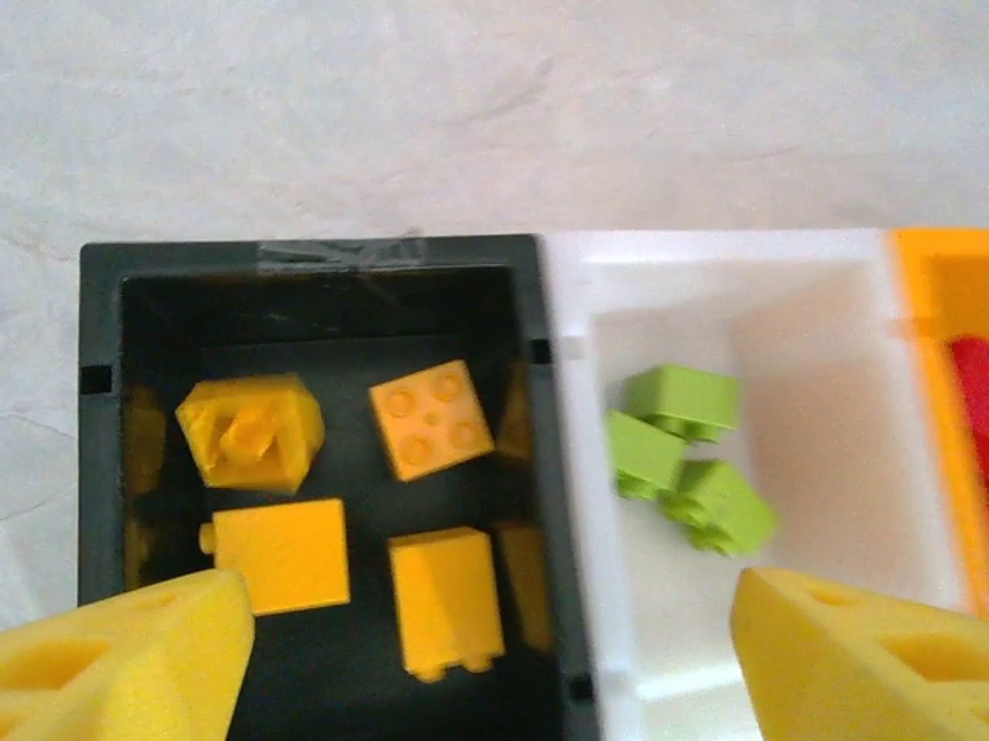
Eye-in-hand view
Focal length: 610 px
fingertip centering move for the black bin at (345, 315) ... Left 4.7 centimeters, up 0.1 centimeters.
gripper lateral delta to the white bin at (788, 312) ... Right 11.6 centimeters.
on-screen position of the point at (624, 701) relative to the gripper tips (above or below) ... Below.
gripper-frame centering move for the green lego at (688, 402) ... Right 7.4 centimeters, down 3.6 centimeters.
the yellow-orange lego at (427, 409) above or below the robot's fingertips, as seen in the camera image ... Above.
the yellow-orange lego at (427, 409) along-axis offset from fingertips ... 10.4 centimeters.
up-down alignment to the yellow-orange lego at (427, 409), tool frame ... Down 2.5 centimeters.
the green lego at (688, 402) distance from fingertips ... 15.2 centimeters.
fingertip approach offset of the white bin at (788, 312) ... 15.1 centimeters.
